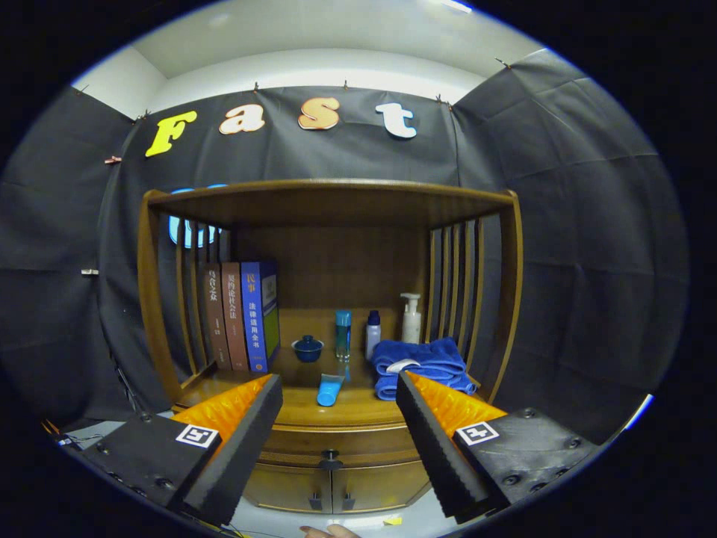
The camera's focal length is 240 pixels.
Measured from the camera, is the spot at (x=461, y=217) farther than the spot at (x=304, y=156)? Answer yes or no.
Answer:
No.
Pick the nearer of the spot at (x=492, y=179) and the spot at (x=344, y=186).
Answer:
The spot at (x=344, y=186).
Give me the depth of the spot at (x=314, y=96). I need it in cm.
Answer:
About 93.2 cm.
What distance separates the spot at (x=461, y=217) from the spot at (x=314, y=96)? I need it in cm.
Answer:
About 108.9 cm.
